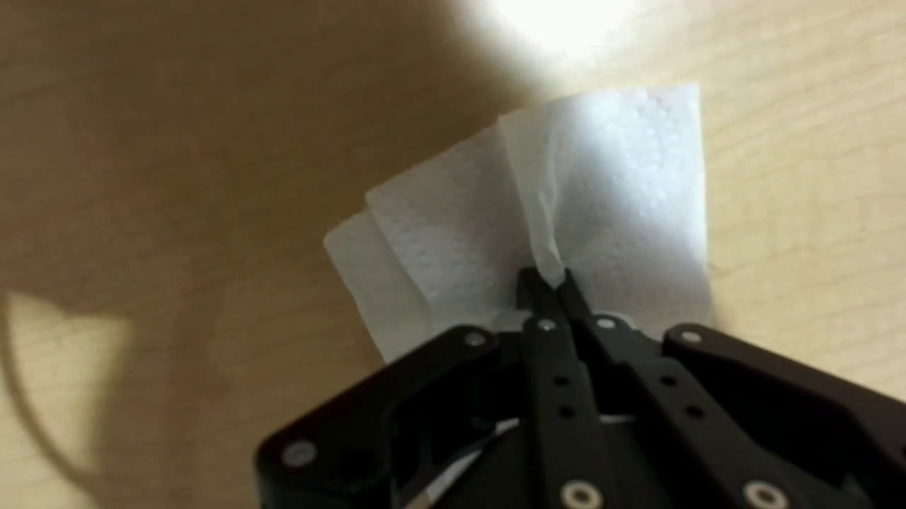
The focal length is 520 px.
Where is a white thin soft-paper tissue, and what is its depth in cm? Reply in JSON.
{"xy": [631, 190], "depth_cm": 16.6}
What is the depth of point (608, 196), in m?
0.17
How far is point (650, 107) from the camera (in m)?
0.16
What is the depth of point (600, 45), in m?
0.16
